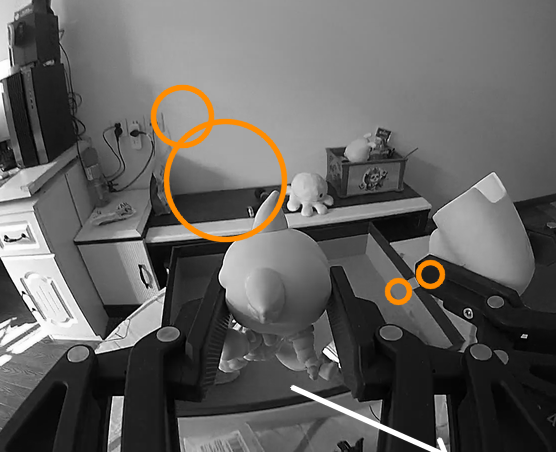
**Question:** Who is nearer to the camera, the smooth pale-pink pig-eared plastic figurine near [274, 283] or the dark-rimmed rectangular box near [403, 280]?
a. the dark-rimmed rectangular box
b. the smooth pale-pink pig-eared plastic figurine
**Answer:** b. the smooth pale-pink pig-eared plastic figurine

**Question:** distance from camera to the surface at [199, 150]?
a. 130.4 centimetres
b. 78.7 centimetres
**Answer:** a. 130.4 centimetres

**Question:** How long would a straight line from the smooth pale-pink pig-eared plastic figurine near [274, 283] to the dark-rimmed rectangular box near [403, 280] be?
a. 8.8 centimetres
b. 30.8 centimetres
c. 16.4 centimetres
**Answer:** b. 30.8 centimetres

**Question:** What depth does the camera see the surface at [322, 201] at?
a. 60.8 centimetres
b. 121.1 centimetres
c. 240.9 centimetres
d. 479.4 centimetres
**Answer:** b. 121.1 centimetres

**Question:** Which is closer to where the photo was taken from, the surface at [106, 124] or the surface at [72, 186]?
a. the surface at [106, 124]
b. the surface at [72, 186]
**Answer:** b. the surface at [72, 186]

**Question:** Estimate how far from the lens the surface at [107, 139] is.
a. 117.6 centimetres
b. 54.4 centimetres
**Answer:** a. 117.6 centimetres

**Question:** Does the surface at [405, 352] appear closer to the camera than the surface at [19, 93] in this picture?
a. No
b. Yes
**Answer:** b. Yes

